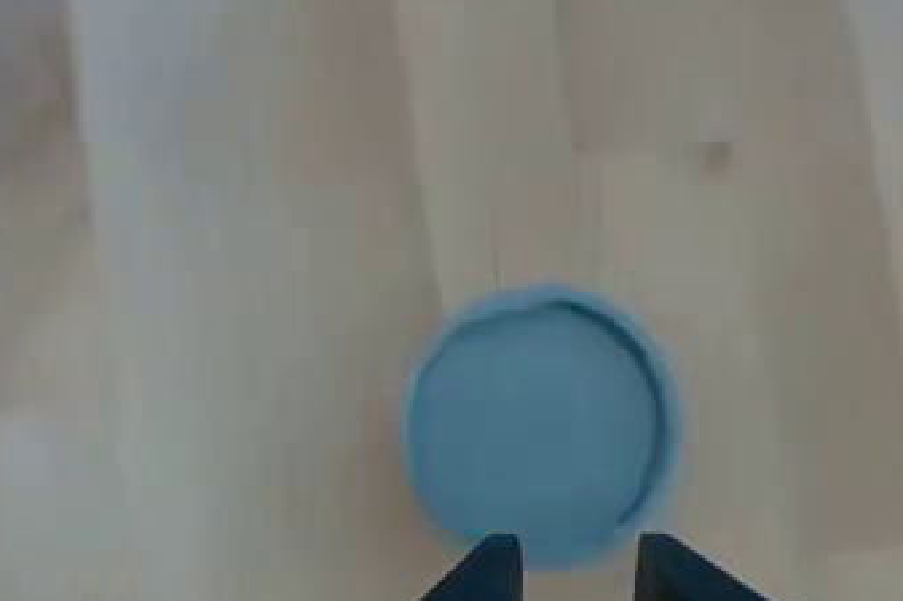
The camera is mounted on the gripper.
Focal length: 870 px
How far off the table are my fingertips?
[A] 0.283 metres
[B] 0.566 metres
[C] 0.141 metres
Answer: [C]
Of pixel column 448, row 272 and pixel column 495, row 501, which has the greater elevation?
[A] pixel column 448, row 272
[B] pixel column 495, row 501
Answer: [B]
